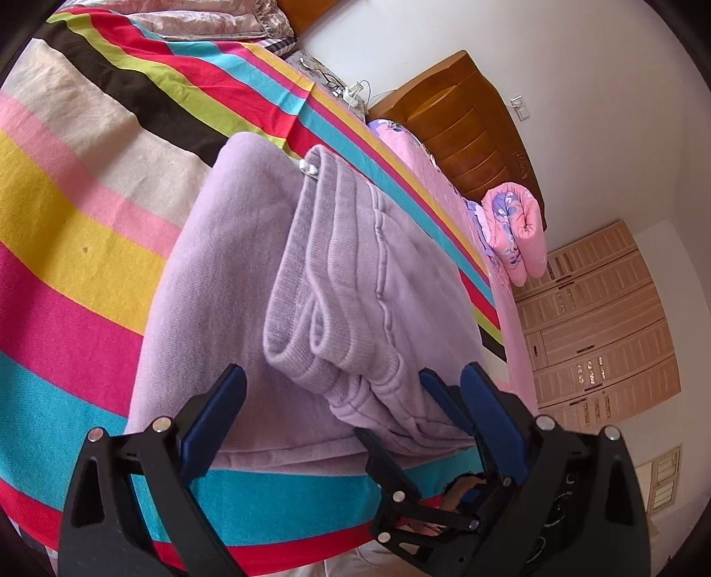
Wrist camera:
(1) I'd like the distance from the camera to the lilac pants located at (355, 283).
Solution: ~0.162 metres
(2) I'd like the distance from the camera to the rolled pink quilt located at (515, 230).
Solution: ~1.387 metres
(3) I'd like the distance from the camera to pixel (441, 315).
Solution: ~0.227 metres
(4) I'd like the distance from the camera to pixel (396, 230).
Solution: ~0.208 metres
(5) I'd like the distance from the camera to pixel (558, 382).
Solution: ~1.983 metres
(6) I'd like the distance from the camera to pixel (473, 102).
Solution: ~1.138 metres
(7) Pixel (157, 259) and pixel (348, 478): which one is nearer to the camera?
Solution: Pixel (157, 259)
